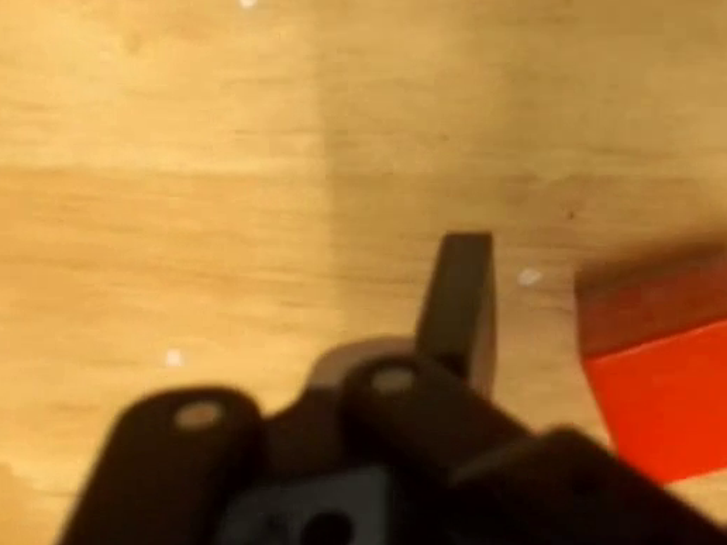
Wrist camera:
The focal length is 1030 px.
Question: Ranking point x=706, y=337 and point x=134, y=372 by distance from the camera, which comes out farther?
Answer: point x=134, y=372

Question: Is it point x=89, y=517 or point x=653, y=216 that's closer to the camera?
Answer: point x=89, y=517

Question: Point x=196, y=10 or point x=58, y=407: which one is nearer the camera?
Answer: point x=196, y=10

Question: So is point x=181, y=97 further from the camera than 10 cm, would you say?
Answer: yes

